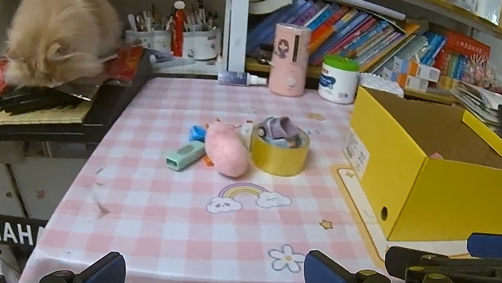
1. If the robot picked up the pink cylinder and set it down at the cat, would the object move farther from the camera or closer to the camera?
closer
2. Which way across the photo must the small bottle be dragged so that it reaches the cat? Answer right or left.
left
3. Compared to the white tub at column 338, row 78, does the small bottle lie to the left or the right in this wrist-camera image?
left
